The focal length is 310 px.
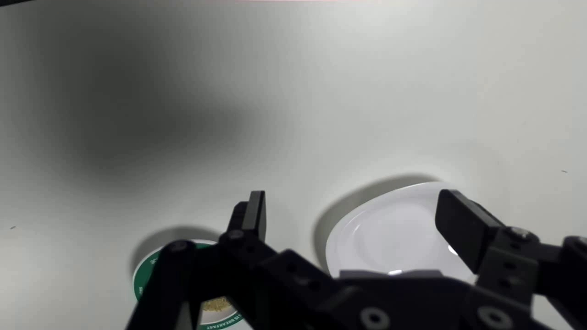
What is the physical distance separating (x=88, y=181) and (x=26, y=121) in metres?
0.09

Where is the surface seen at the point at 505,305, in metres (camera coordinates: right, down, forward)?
(0.050, 0.033, 0.073)

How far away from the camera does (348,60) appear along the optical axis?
34.8 centimetres

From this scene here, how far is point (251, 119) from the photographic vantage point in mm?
367

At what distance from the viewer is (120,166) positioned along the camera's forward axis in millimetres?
379

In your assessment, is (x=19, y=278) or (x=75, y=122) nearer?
(x=75, y=122)

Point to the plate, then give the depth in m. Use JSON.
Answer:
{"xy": [394, 224], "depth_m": 0.442}

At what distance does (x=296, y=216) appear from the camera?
430 millimetres

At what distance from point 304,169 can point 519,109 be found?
0.28m

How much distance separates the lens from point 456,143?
401 millimetres

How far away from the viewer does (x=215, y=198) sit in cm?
40.8

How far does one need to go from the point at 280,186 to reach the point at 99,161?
22.0cm

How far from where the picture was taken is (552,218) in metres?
0.47

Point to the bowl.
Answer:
(146, 273)

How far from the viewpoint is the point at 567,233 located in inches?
19.06

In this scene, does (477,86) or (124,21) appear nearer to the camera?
(124,21)

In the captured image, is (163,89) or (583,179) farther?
(583,179)

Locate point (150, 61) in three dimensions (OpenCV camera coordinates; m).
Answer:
(-0.146, -0.109, 0.333)

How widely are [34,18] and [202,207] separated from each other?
263 mm
